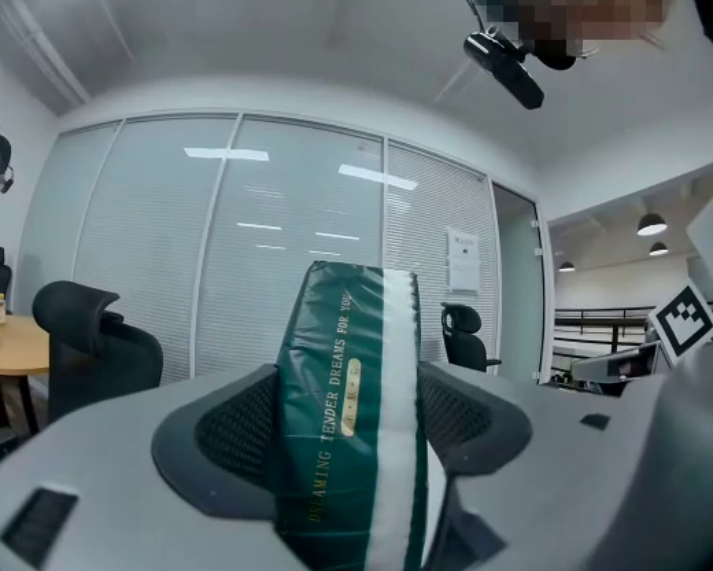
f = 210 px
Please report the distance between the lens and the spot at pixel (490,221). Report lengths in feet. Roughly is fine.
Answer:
around 5 ft
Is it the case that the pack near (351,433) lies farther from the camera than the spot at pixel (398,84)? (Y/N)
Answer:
N
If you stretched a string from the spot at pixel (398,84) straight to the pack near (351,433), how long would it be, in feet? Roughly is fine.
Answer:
around 8 ft
